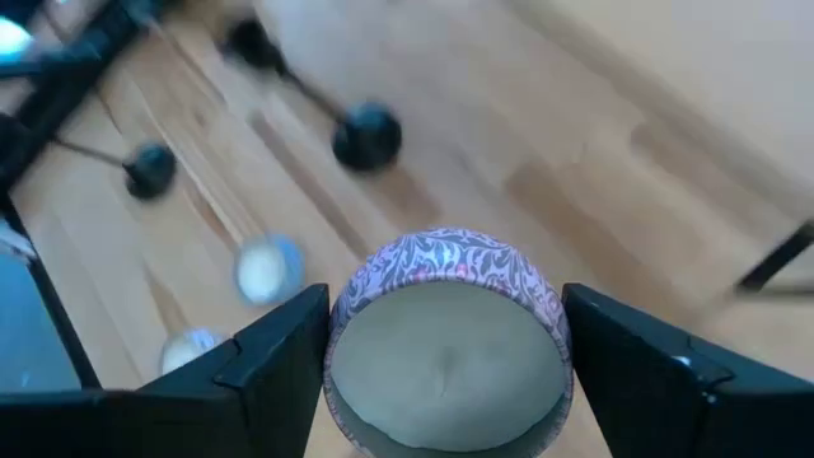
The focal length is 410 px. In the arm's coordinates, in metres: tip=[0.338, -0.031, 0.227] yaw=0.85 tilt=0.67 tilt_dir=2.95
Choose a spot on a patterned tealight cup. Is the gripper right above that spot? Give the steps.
Patterned tealight cup: pixel (450, 375)
Where the gripper would land: (454, 299)
Gap right in the image: about 0.001 m
Gap up in the image: about -0.019 m
Image right, in the arm's axes = (cos(yaw), sin(yaw)) = (cos(0.85), sin(0.85)) = (0.660, 0.751)
Image up, in the arm's axes = (-sin(yaw), cos(yaw)) = (-0.751, 0.660)
Move = gap right * image right + gap up * image up = 0.001 * (0.660, 0.751) + (-0.019) * (-0.751, 0.660) = (0.015, -0.012) m
Target = tip + move = (0.338, -0.031) + (0.015, -0.012) = (0.353, -0.043) m
Length of the move = sqrt(0.015^2 + (-0.012)^2) = 0.019 m
Lined up (within 0.02 m)? 0.019 < 0.02, so yes
